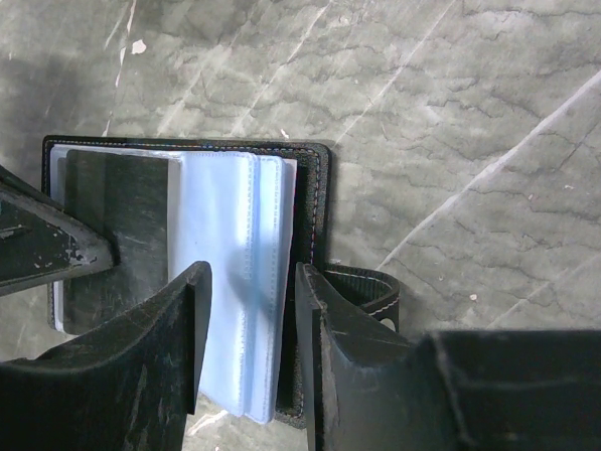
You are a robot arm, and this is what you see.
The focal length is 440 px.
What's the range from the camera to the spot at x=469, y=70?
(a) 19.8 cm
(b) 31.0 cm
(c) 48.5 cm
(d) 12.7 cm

d

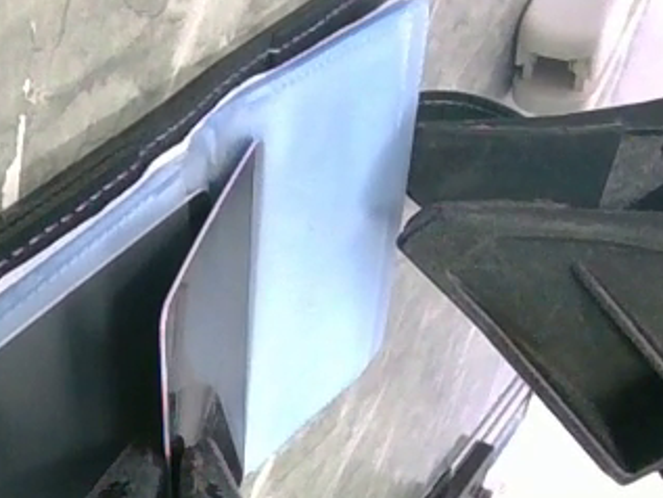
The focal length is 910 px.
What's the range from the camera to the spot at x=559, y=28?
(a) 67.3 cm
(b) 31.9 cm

b

